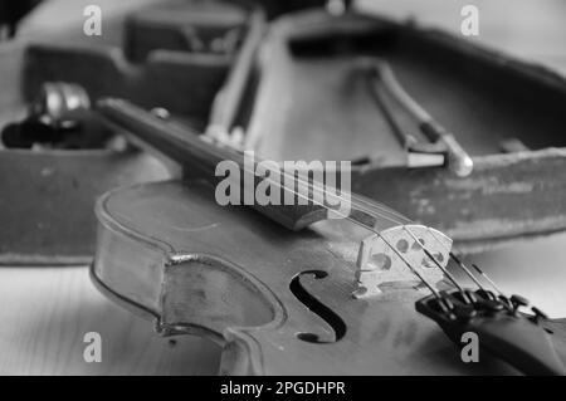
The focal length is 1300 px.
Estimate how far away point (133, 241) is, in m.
0.59
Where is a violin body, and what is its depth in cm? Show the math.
Location: (262, 288)
Edges: (99, 228), (515, 371)
Size in the image = √((515 − 99)² + (371 − 228)²) = 440 px
Actual size ≈ 19.3 cm
Depth = focal length × actual size ÷ size in the image = 1300 × 19.3 ÷ 440 = 57.0 cm
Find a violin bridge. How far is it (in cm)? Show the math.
Location: (393, 264)
Edges: (356, 273), (450, 240)
Size in the image = √((450 − 356)² + (273 − 240)²) = 100 px
Actual size ≈ 4.2 cm
Depth = focal length × actual size ÷ size in the image = 1300 × 4.2 ÷ 100 = 54.6 cm
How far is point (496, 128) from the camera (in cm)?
89.2
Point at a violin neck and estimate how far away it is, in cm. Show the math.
Location: (248, 180)
Edges: (97, 107), (406, 223)
Size in the image = √((406 − 97)² + (223 − 107)²) = 330 px
Actual size ≈ 16.5 cm
Depth = focal length × actual size ÷ size in the image = 1300 × 16.5 ÷ 330 = 65.0 cm
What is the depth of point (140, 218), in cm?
61.4
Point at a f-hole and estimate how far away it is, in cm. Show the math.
Location: (317, 309)
Edges: (299, 273), (332, 341)
Size in the image = √((332 − 299)² + (341 − 273)²) = 76 px
Actual size ≈ 3.1 cm
Depth = focal length × actual size ÷ size in the image = 1300 × 3.1 ÷ 76 = 53.0 cm
